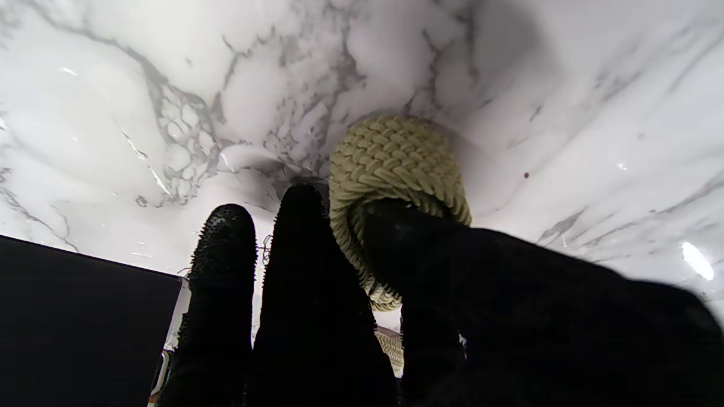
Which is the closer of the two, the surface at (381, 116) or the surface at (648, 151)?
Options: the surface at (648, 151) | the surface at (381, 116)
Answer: the surface at (381, 116)
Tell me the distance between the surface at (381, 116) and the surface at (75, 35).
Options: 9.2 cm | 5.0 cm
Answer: 9.2 cm
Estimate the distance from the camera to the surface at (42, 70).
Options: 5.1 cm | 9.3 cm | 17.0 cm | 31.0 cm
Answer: 9.3 cm
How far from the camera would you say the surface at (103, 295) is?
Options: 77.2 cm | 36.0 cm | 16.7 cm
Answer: 16.7 cm
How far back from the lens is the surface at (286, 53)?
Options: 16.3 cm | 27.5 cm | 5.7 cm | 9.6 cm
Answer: 9.6 cm
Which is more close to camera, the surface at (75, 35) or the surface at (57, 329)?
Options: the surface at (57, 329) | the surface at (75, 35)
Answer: the surface at (75, 35)
